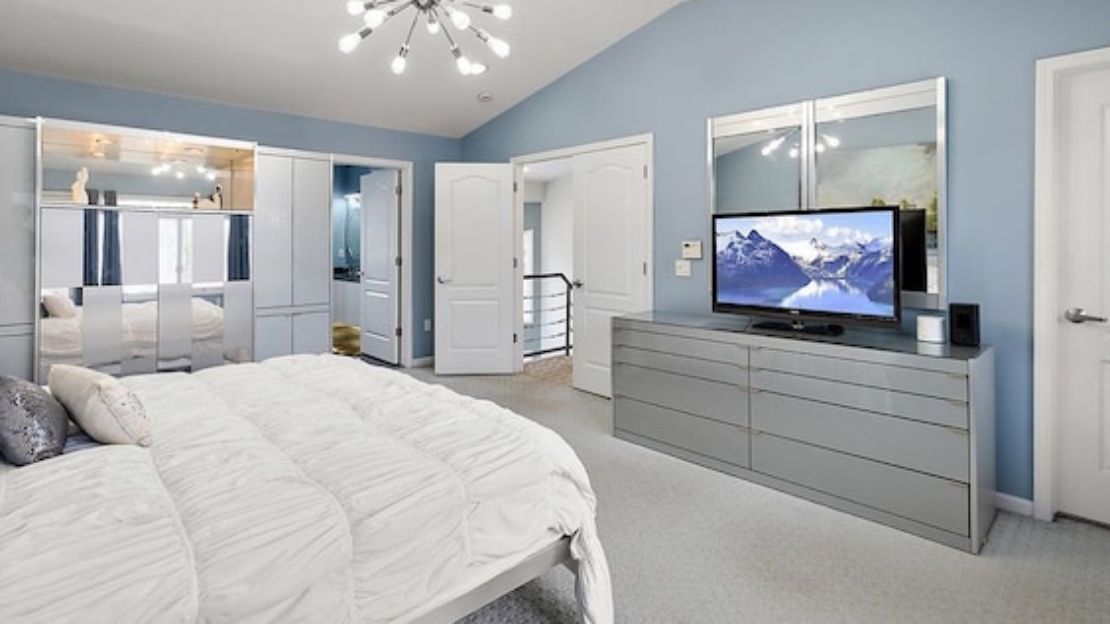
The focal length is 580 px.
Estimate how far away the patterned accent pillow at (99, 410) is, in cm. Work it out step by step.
Edge pixels: (56, 364), (146, 446)
Real span ~ 38.5 cm
Apparent span = sqrt((146 - 56)**2 + (446 - 364)**2) = 122 px
Distance = focal length * real span / apparent span = 580 * 38.5 / 122 = 183.0 cm
